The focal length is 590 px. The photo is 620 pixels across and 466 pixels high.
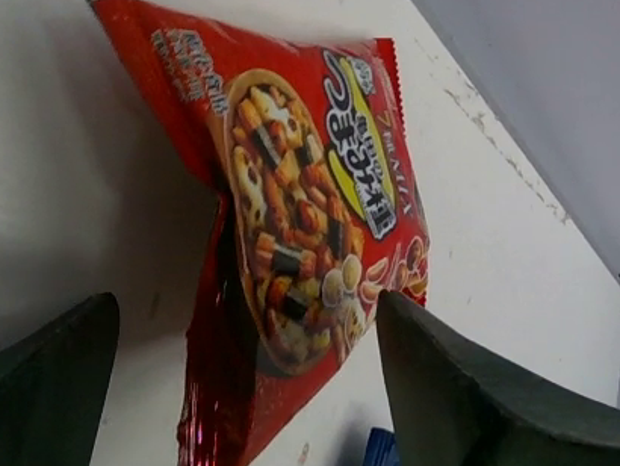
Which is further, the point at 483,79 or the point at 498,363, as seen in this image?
the point at 483,79

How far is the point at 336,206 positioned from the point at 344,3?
0.346 ft

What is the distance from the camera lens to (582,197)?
57.4cm

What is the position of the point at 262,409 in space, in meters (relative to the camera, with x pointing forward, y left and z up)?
(0.136, 0.011, -0.040)

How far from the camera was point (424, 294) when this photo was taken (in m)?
0.231

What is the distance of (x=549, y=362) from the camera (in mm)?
530

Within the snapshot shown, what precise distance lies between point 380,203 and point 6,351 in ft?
0.368

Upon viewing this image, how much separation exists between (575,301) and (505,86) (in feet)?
0.991

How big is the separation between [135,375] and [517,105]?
0.331 metres

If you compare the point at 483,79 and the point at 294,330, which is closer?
the point at 294,330

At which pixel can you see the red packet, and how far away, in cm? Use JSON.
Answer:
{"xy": [300, 212], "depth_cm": 14.4}

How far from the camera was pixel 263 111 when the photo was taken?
138 mm

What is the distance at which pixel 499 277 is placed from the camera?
1.325 feet

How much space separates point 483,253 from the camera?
373 millimetres

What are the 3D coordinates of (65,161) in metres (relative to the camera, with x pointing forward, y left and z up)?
(0.137, 0.058, 0.017)

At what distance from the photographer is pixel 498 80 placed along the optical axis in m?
0.371

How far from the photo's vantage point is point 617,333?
32.29 inches

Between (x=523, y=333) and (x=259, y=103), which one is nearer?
(x=259, y=103)
